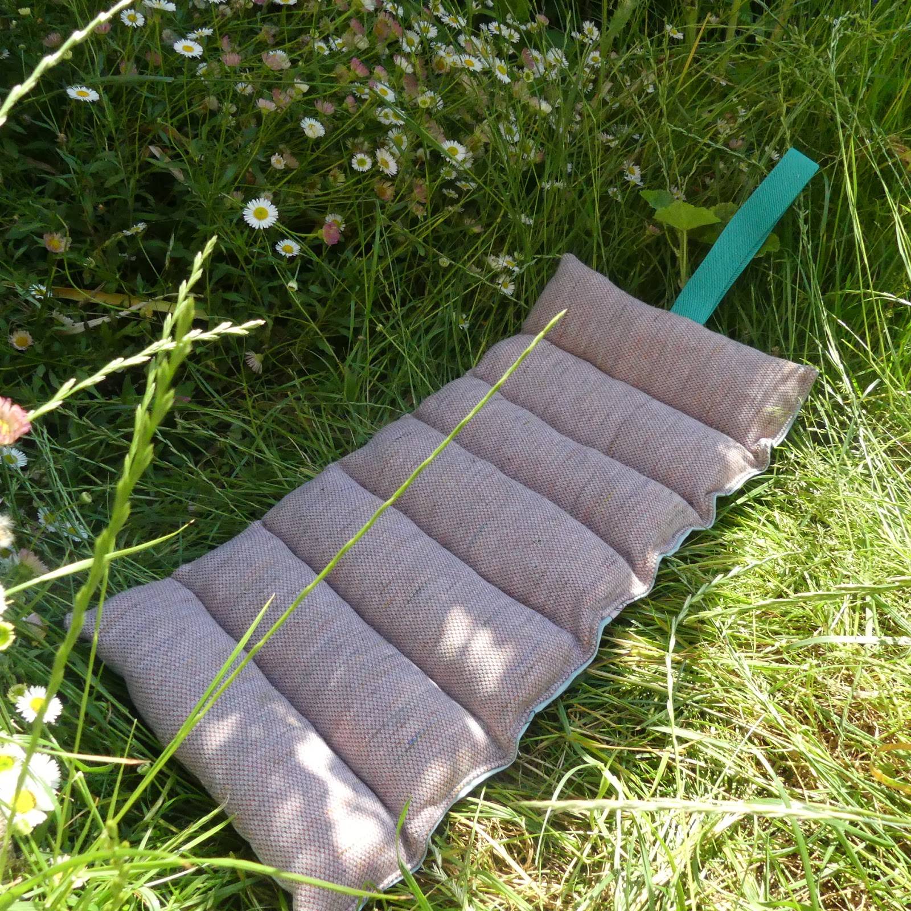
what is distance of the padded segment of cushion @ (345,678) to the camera approximately 78 cm
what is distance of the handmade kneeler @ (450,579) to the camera approximately 83 cm
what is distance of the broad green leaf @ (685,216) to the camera approximately 104 cm
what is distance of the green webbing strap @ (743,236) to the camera approximately 102 cm
